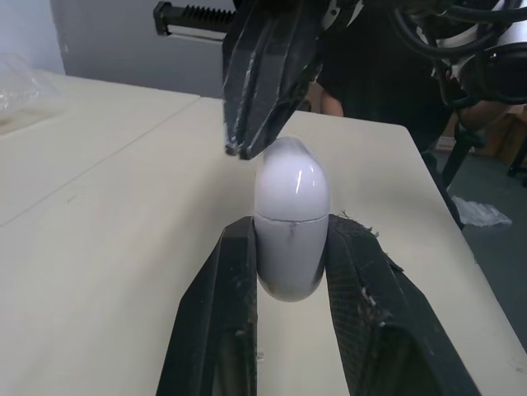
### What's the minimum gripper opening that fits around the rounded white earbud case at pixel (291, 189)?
1.8 cm

